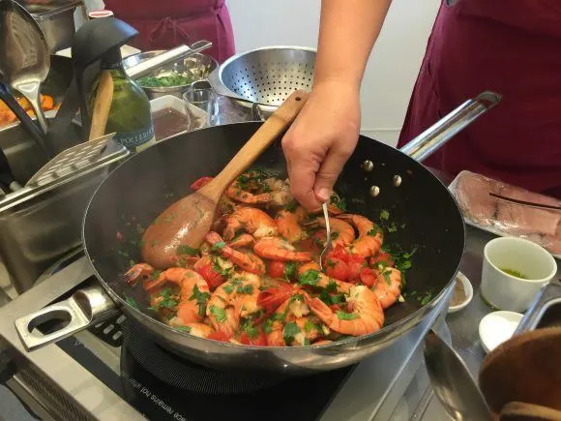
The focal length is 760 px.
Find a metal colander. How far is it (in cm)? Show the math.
Position in the image: (266, 74)
Endpoints: (211, 82), (313, 66)
Span in the image = √((313 - 211)² + (82 - 66)²) = 103 px
Actual span ≈ 15.9 cm
Depth = focal length · actual span / span in the image = 760 · 15.9 / 103 = 117.3 cm
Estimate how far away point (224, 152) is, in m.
0.86
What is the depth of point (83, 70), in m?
0.77
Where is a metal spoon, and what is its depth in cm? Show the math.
Position in the image: (327, 236)
Endpoints: (322, 270), (326, 203)
Span in the image = √((326 - 322)² + (270 - 203)²) = 67 px
Actual span ≈ 7.0 cm
Depth = focal length · actual span / span in the image = 760 · 7.0 / 67 = 79.4 cm
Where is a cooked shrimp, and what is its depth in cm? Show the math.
Position in the image: (356, 315)
Endpoints: (310, 309), (383, 313)
Span in the image = √((383 - 310)² + (313 - 309)²) = 73 px
Actual span ≈ 6.7 cm
Depth = focal length · actual span / span in the image = 760 · 6.7 / 73 = 69.8 cm
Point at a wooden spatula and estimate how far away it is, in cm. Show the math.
Position in the image: (206, 197)
Endpoints: (146, 261), (307, 93)
Span in the image = √((307 - 146)² + (261 - 93)²) = 233 px
Actual span ≈ 24.1 cm
Depth = focal length · actual span / span in the image = 760 · 24.1 / 233 = 78.6 cm
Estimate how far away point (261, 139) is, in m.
0.80
